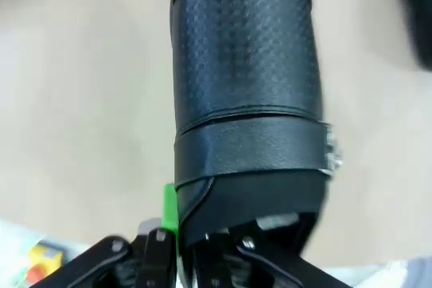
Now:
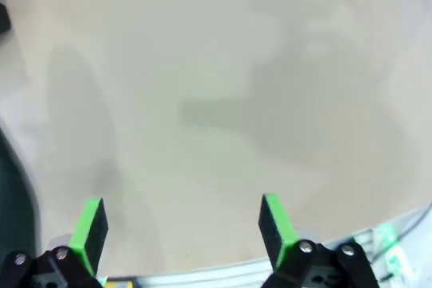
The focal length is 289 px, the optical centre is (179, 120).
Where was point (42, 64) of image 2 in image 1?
[65, 12]
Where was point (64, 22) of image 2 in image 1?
out of view
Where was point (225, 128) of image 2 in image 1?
hidden
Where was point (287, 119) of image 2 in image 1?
hidden
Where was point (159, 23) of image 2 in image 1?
hidden
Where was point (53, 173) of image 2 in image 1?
[30, 118]
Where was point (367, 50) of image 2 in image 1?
[357, 108]
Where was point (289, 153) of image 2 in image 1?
hidden
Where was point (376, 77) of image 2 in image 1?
[357, 134]
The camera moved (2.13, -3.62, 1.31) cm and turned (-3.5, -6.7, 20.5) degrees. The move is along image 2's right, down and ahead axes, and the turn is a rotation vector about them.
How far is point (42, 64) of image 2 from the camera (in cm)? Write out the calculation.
In image 1: (65, 12)
Lens distortion: too large to triangulate
Estimated depth ≈ 34.3 cm
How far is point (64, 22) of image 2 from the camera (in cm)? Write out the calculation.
In image 1: out of view, so can't triangulate
Estimated depth ≈ 32.1 cm
